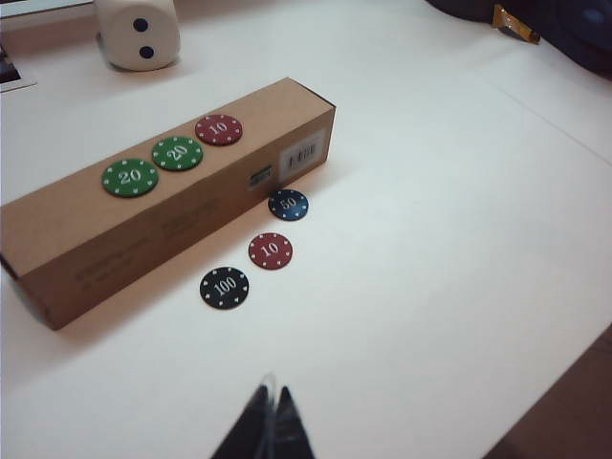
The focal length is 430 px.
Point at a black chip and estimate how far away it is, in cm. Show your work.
Position in the image: (224, 287)
Edge pixels: (200, 288), (248, 288)
Apparent size = 248 - 200 = 48 px
Physical size: about 3.8 cm
Distance from the camera = focal length * physical size / apparent size = 430 * 3.8 / 48 = 34.0 cm
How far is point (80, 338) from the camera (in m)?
0.311
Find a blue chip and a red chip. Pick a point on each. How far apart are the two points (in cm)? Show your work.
Blue chip: at (288, 205), depth: about 41.1 cm
Red chip: at (215, 129), depth: about 36.4 cm
Offset in the image plane: about 8.4 cm
Depth offset = 41.1 - 36.4 = 4.7 cm
Straight-line distance = sqrt(offset in the image plane^2 + depth offset^2) = sqrt(8.4^2 + 4.7^2) = 9.6 cm
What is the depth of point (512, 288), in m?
0.386
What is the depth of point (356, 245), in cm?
39.4
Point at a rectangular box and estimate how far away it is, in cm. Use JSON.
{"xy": [77, 243], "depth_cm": 28.1}
